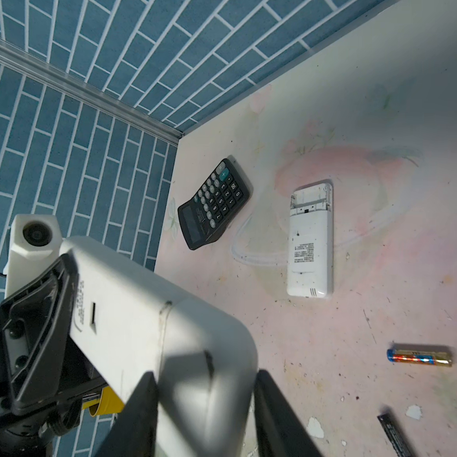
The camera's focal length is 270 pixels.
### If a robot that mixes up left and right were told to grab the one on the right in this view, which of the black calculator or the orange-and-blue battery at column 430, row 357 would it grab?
The black calculator

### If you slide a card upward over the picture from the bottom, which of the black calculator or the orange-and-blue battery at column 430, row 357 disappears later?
The black calculator

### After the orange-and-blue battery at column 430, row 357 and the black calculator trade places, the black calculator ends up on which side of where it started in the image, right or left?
Right

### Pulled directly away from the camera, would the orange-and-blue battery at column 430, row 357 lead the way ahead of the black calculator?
No

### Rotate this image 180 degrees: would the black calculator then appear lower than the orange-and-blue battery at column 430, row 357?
Yes

